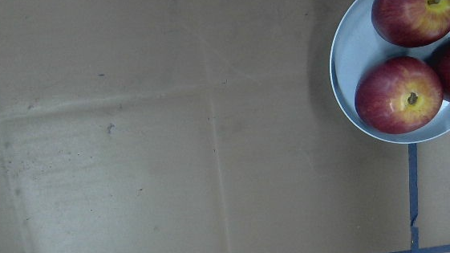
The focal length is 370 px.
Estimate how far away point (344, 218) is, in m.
0.460
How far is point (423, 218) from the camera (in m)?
0.461
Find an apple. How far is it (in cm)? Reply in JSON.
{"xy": [399, 94], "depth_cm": 36.3}
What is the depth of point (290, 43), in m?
0.422
